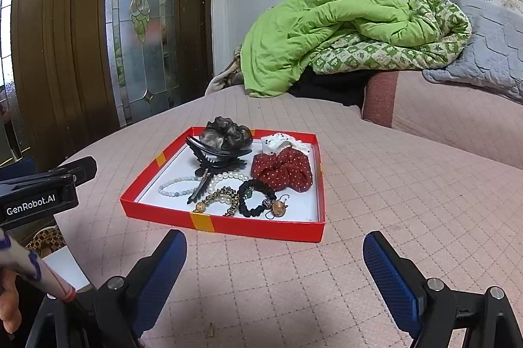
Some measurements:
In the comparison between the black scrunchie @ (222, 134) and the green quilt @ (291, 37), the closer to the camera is the black scrunchie.
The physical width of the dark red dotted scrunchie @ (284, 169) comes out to 8.4 cm.
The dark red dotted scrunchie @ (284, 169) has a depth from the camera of 33.5 cm.
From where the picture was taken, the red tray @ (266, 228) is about 25.9 cm away.
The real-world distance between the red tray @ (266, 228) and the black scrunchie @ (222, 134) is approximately 22.3 cm.
